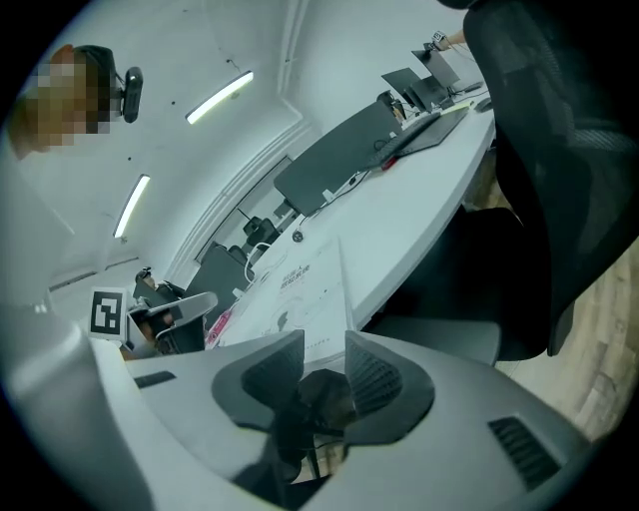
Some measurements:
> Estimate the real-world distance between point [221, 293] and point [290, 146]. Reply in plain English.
About 3.67 metres, straight-line.
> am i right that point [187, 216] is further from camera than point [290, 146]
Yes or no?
No
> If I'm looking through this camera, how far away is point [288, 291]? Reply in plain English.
0.31 metres, roughly.
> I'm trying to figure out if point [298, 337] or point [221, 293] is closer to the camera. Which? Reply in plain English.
Point [298, 337] is closer.
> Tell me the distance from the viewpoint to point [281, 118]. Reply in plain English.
The camera is 2.52 metres from point [281, 118].
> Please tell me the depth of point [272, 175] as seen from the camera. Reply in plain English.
Depth: 3.35 metres.
